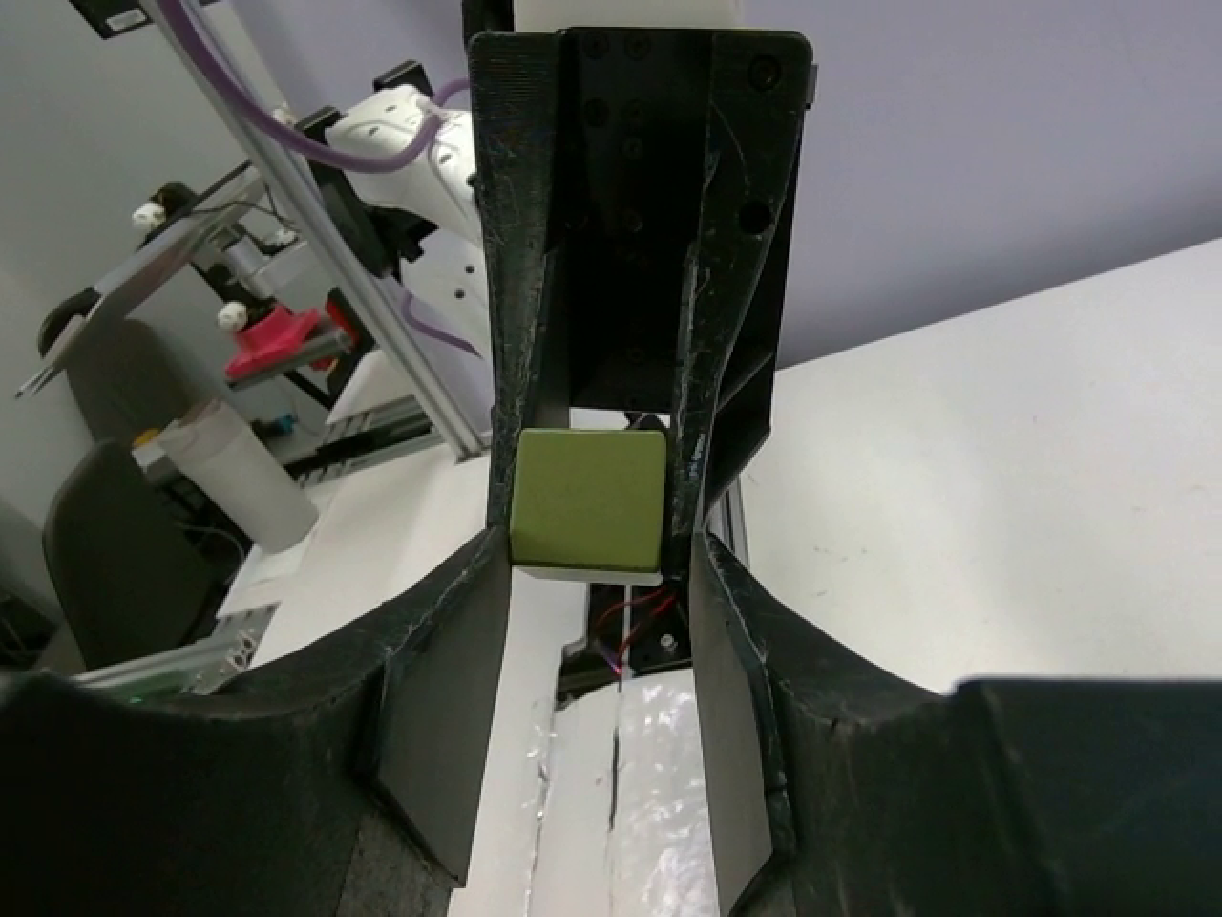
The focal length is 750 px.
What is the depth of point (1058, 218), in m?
0.721
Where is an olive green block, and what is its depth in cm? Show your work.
Location: (587, 486)
Edge pixels: (514, 494), (662, 503)
Apparent size = √((662 - 514)² + (503 - 494)²) = 148 px
Real size ≈ 3.0 cm
Depth = focal length · real size / apparent size = 750 · 3.0 / 148 = 15.2 cm
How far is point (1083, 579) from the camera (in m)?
0.483
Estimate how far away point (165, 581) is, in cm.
160.6
